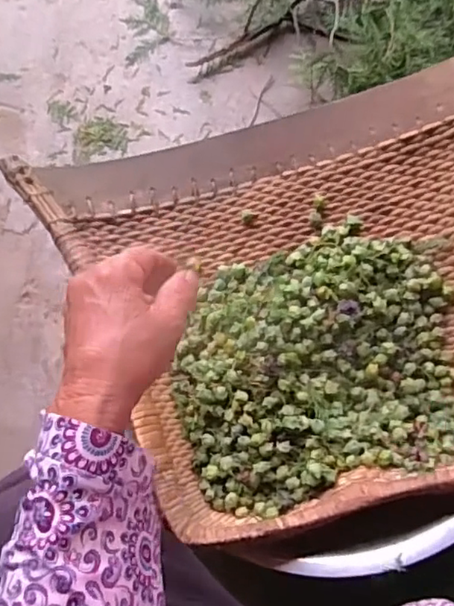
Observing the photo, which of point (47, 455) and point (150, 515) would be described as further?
point (150, 515)

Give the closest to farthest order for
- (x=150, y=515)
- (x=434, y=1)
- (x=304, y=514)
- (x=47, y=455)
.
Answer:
(x=47, y=455)
(x=150, y=515)
(x=304, y=514)
(x=434, y=1)

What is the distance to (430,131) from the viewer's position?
635 millimetres

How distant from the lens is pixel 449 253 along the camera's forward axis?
2.083ft

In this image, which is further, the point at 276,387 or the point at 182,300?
the point at 276,387

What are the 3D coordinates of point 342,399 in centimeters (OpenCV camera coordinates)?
(12.5, 10.5, 62.9)

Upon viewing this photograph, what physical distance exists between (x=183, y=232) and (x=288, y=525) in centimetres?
33.4

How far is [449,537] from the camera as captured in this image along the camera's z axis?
21.83 inches

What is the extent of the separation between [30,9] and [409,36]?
0.572 meters

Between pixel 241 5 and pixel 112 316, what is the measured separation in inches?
28.64

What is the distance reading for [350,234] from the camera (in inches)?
26.24

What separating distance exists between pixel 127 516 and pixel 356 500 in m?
0.283

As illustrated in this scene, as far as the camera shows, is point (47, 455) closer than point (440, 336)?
Yes

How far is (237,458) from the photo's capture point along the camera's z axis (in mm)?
598

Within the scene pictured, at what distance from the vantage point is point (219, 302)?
2.160 feet

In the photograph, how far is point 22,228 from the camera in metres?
0.881

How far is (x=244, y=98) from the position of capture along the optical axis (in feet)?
2.920

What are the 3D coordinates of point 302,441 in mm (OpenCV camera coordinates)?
(76, 140, 585)

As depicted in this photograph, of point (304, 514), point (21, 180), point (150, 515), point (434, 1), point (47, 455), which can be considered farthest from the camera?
point (434, 1)

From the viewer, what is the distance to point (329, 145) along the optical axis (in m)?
0.671

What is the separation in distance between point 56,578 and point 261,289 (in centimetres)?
40.4

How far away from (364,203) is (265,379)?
0.232m

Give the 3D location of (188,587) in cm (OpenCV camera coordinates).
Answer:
(-2.6, 19.5, 39.3)
